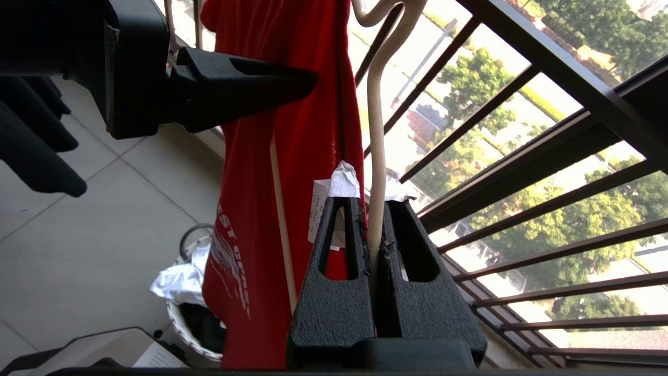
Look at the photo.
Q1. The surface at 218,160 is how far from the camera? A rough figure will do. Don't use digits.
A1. one hundred forty-three centimetres

